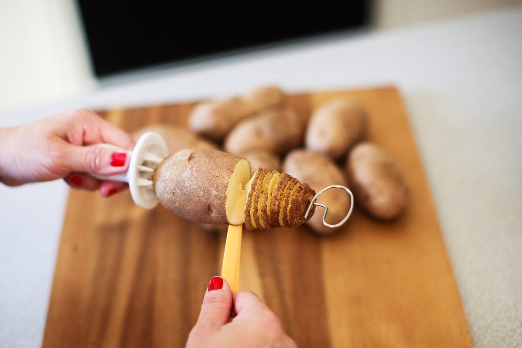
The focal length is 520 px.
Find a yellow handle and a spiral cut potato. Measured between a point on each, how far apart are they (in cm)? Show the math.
Yellow handle: at (232, 256), depth ≈ 42.2 cm
Spiral cut potato: at (229, 191), depth ≈ 41.4 cm
Offset in the image plane ≈ 5.3 cm
Depth offset = 42.2 - 41.4 = 0.8 cm
Distance = sqrt(offset in the image plane^2 + depth offset^2) = sqrt(5.3^2 + 0.8^2) = 5.4 cm
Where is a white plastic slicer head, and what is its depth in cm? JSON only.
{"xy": [141, 168], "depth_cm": 44.6}
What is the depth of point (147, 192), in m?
0.465
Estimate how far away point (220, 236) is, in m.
0.552
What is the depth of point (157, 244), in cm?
55.2
